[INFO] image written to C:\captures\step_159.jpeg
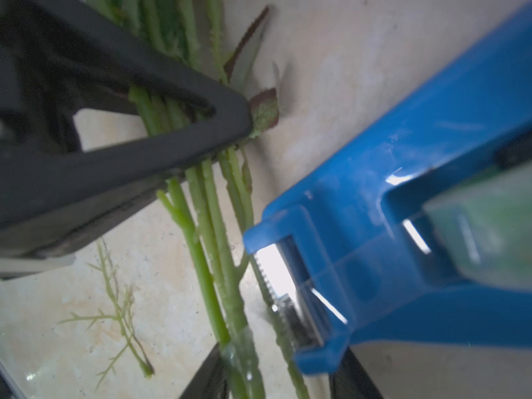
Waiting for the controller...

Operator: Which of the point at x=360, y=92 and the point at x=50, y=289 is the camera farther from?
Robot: the point at x=50, y=289
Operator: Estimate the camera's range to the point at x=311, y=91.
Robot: approximately 0.088 metres
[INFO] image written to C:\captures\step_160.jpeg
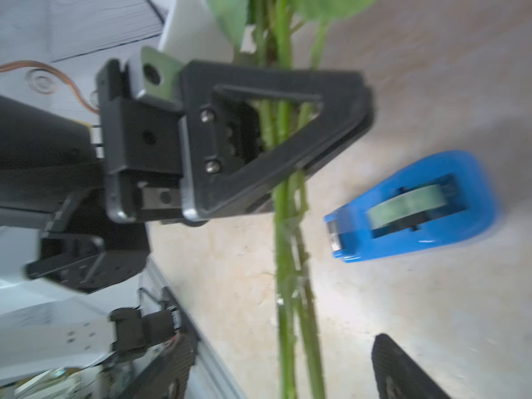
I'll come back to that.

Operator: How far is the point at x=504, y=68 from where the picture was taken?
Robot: approximately 0.144 metres
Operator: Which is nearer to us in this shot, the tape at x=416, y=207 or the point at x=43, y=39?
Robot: the tape at x=416, y=207
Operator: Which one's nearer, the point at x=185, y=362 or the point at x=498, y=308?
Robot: the point at x=185, y=362
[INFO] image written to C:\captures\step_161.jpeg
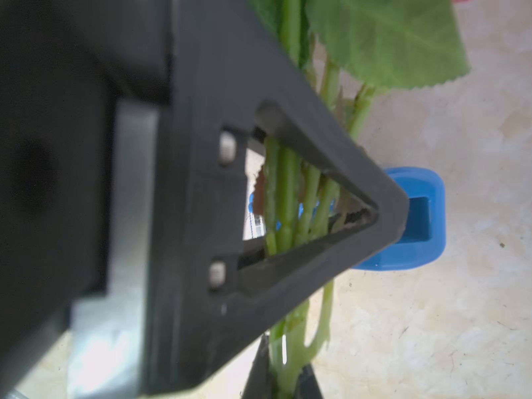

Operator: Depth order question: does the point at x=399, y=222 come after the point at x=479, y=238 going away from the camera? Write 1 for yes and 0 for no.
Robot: 0
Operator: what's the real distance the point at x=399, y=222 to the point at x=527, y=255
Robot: approximately 0.166 metres
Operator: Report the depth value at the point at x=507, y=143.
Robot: approximately 0.141 metres
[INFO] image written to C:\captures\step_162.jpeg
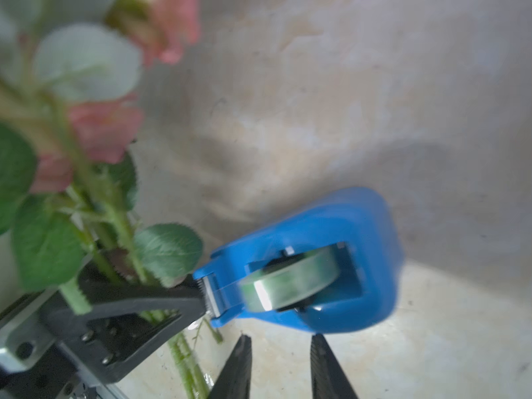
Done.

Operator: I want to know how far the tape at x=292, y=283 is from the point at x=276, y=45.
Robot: approximately 0.130 metres
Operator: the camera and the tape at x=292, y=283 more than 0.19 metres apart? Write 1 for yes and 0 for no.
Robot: 0
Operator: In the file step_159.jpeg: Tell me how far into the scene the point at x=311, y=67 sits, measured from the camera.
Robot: approximately 0.087 metres
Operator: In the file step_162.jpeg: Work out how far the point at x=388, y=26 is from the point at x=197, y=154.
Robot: approximately 0.146 metres
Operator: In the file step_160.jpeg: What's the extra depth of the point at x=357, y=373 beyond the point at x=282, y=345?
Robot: approximately 0.109 metres
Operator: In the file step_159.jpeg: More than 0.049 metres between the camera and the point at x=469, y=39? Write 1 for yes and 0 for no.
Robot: 1
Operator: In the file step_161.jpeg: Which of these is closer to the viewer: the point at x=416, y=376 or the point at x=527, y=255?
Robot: the point at x=527, y=255
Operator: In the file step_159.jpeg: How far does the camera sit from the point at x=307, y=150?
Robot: approximately 0.091 metres
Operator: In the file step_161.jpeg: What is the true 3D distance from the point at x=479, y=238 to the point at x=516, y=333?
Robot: approximately 0.076 metres
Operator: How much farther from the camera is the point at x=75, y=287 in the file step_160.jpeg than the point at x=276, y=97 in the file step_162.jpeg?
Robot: 0.059 metres
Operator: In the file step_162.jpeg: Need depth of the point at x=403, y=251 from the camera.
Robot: approximately 0.119 metres
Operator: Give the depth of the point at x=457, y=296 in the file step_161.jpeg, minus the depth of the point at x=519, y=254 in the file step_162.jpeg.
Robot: 0.062 metres
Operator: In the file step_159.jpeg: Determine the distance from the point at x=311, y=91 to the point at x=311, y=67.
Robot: approximately 0.008 metres
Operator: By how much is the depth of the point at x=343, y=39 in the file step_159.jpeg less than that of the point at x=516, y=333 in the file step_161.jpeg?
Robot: 0.070 metres
